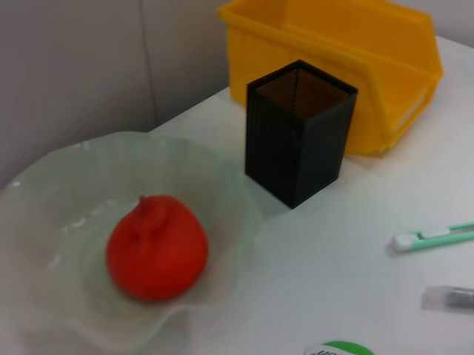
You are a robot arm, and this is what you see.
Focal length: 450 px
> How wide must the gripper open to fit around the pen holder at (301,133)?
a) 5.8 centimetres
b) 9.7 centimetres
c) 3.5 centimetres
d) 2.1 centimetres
b
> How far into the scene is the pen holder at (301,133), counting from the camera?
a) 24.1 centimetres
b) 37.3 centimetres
b
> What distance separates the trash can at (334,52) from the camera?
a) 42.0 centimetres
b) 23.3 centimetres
a
